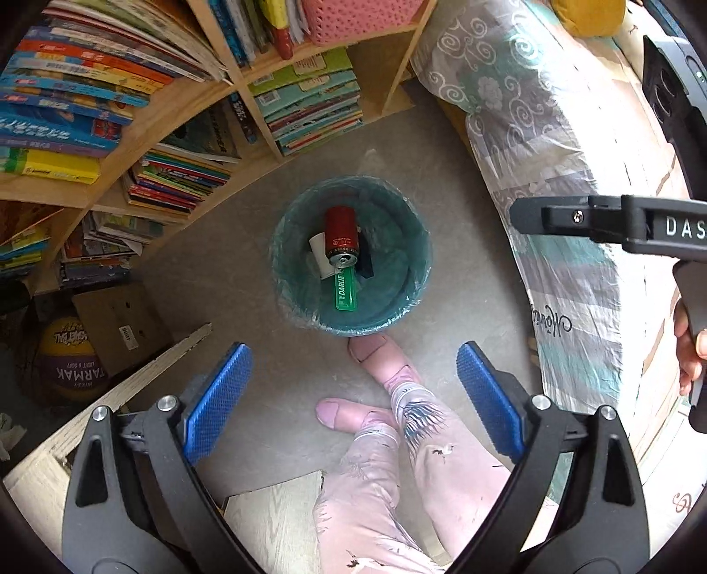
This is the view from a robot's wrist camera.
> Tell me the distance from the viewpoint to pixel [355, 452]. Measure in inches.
About 17.5 in.
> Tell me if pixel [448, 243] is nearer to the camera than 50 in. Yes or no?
Yes.
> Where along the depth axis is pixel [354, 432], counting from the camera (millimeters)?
About 662 mm.
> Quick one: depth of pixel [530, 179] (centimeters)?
About 40.6 cm.
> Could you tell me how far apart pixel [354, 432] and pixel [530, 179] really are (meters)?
About 0.733 m.
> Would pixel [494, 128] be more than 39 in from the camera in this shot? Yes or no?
No.
